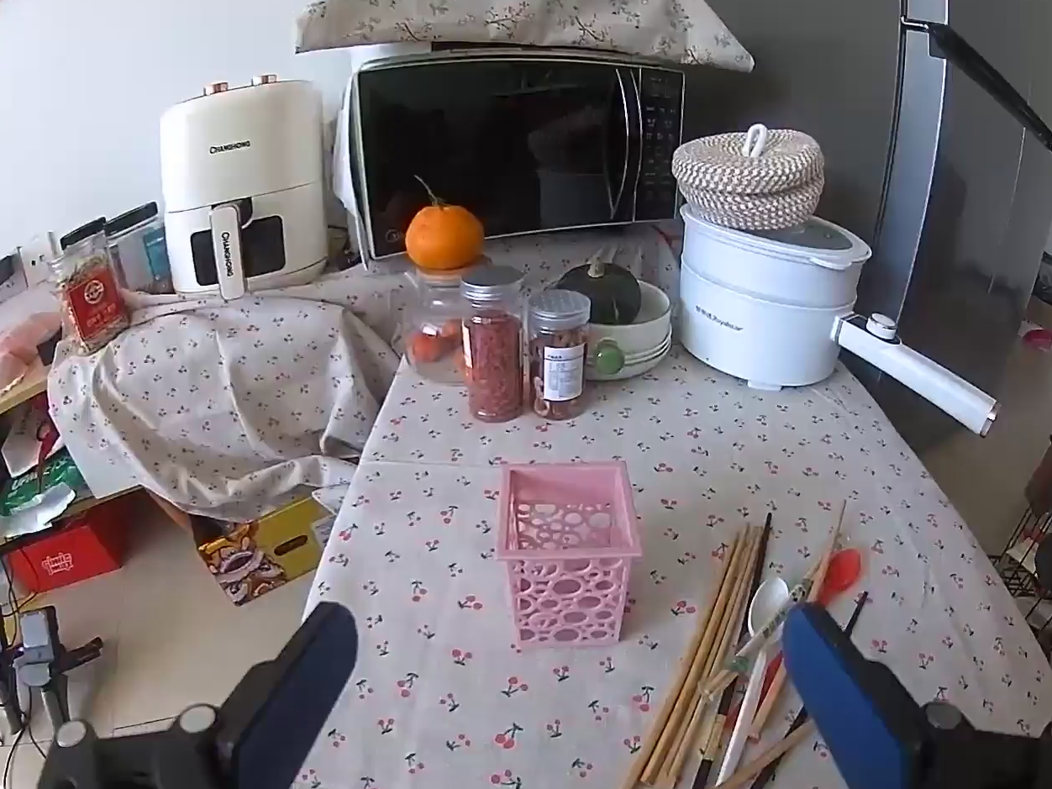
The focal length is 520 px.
Relative position in the image: is the white electric pot near [769, 300] right or left of the microwave near [545, 141]?

Right.

The microwave near [545, 141] is the goal: which vertical direction on screen gets the pink perforated utensil basket near [559, 588] there?

Up.

With the white electric pot near [769, 300] as the reference, is the pink perforated utensil basket near [559, 588] to its left or right in the image?

Left.

Is the pink perforated utensil basket near [559, 588] too wide to grasp if the fingers open to 2.9 centimeters? Return a boolean.

True

With respect to the white electric pot near [769, 300], where is the pink perforated utensil basket near [559, 588] in depth from the camera: closer or farther?

Closer.

The microwave near [545, 141] is fixed. To meet it, should the pink perforated utensil basket near [559, 588] go farther from the camera or closer to the camera? Reply with one of those two words.

Farther.

As seen in the frame, should the microwave near [545, 141] be carried up or down to reach the white electric pot near [769, 300]?

Down.

